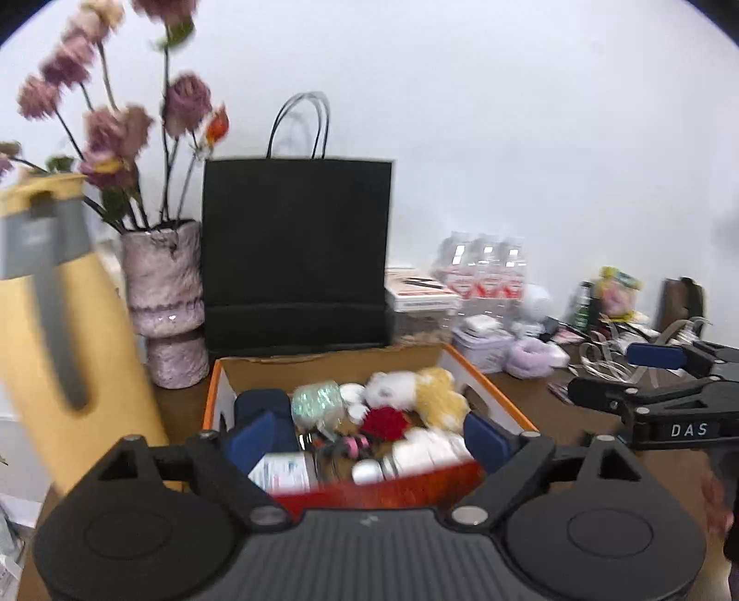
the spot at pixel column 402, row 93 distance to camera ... 46 centimeters
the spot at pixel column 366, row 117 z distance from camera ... 47 centimeters
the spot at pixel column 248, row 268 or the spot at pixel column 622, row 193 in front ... the spot at pixel column 248, row 268
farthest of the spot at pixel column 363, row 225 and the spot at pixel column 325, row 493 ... the spot at pixel column 363, row 225
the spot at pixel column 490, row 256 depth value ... 59 centimeters
